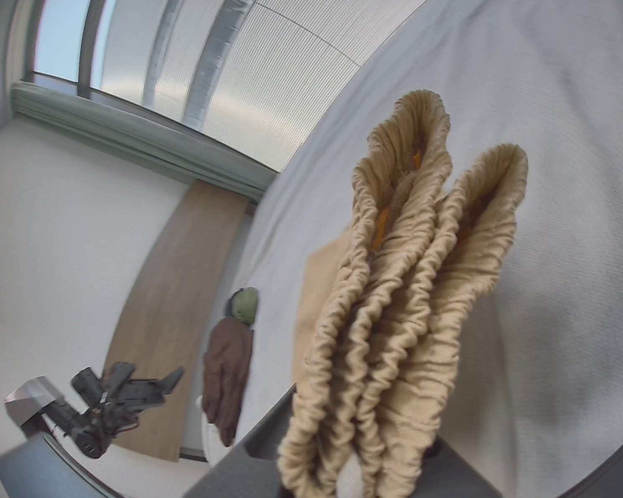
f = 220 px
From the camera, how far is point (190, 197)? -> 127.2cm
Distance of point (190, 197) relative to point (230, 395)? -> 120.6cm
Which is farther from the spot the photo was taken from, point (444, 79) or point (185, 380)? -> point (185, 380)
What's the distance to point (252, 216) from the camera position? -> 147.3cm
